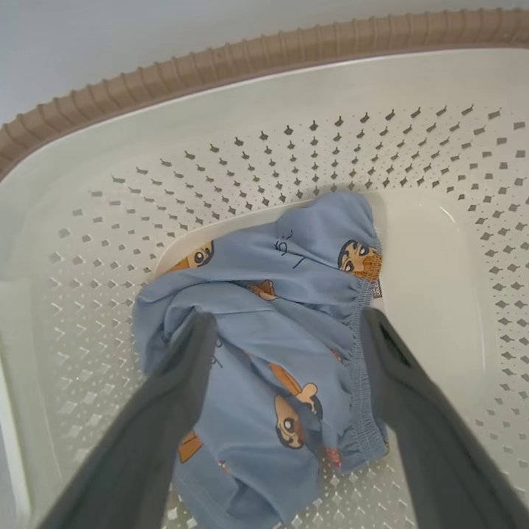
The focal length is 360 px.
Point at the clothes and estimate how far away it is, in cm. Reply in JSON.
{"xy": [286, 272], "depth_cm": 21.5}
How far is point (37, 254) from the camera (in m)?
0.158
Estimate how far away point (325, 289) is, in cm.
21.5
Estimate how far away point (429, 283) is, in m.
0.251
